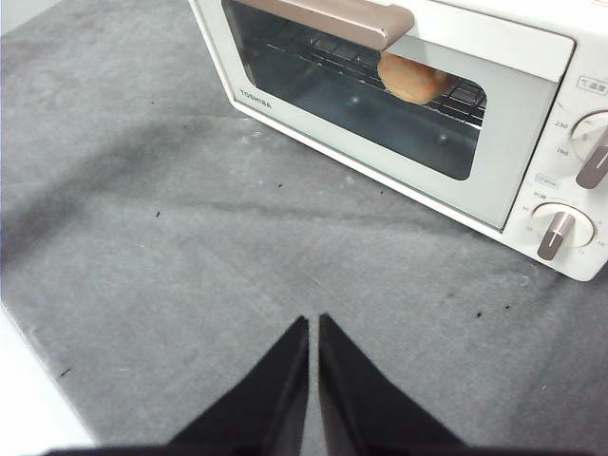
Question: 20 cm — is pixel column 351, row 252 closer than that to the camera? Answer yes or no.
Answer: No.

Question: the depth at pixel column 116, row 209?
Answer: That's 44.2 cm.

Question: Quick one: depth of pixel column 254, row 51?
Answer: About 40.7 cm from the camera.

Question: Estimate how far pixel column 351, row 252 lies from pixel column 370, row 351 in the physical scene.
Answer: Approximately 8.7 cm.

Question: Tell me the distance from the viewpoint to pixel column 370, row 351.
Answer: Close to 32.5 cm.

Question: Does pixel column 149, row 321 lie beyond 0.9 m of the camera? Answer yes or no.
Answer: No.

